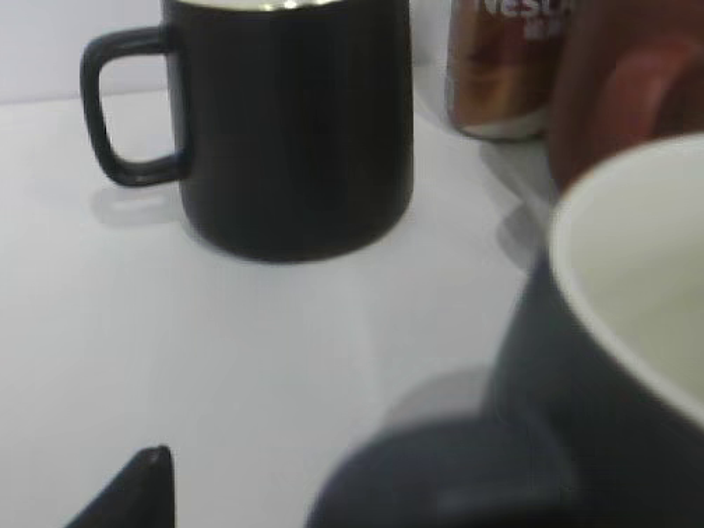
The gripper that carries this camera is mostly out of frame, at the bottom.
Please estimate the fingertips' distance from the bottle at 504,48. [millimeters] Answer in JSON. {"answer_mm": 232}
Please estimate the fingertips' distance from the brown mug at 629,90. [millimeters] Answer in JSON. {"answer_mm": 150}
